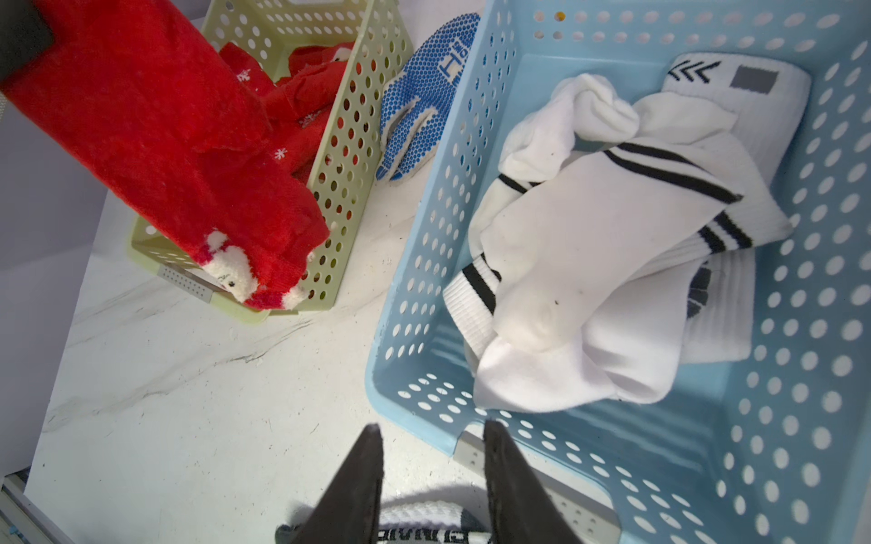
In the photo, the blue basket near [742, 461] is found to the right of the gripper.
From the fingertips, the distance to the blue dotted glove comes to 11 in.
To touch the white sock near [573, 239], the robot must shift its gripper 3 in right, 1 in up and 4 in forward.
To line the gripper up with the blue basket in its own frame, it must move 3 in down.
